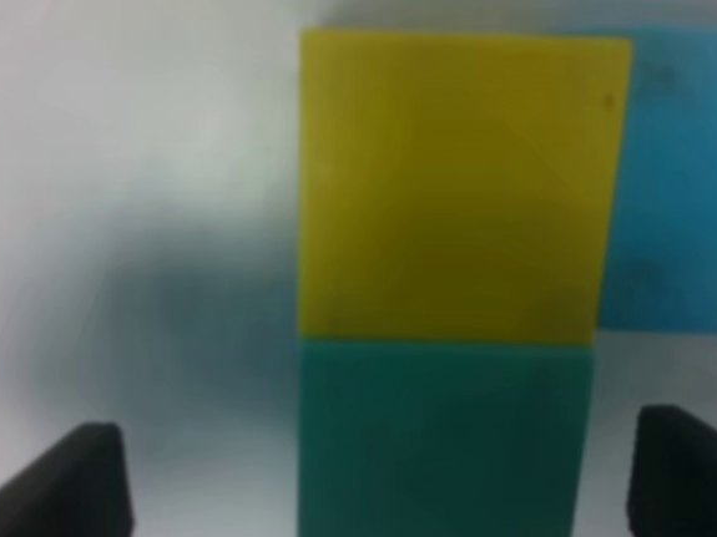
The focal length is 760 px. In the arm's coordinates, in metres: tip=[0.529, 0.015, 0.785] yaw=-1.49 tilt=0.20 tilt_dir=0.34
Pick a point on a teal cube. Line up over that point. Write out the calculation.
Teal cube: at (443, 454)
Going straight down, the gripper lands at: (361, 449)
Offset right in the image ≈ 0.012 m
Offset up in the image ≈ 0.003 m
Image right, in the arm's axes = (cos(yaw), sin(yaw)) = (cos(-1.49), sin(-1.49)) = (0.081, -0.997)
Image up, in the arm's axes = (-sin(yaw), cos(yaw)) = (0.997, 0.081)
Move = offset right × image right + offset up × image up = 0.012 × (0.081, -0.997) + 0.003 × (0.997, 0.081) = (0.004, -0.012) m
New position = tip + move = (0.529, 0.015) + (0.004, -0.012) = (0.533, 0.003) m
Distance to move = √(0.004² + (-0.012)²) = 0.013 m
Lined up before moving (within 0.02 m)? 0.013 < 0.02, so yes
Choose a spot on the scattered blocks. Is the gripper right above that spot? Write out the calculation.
Scattered blocks: at (449, 295)
Going straight down, the gripper lands at: (361, 449)
Offset right in the image ≈ 0.012 m
Offset up in the image ≈ 0.027 m
Image right, in the arm's axes = (cos(yaw), sin(yaw)) = (cos(-1.49), sin(-1.49)) = (0.081, -0.997)
Image up, in the arm's axes = (-sin(yaw), cos(yaw)) = (0.997, 0.081)
Move = offset right × image right + offset up × image up = 0.012 × (0.081, -0.997) + 0.027 × (0.997, 0.081) = (0.028, -0.010) m
New position = tip + move = (0.529, 0.015) + (0.028, -0.010) = (0.557, 0.005) m
Distance to move = √(0.028² + (-0.010)²) = 0.030 m
Lined up (within 0.02 m)? 0.030 ≥ 0.02, so no
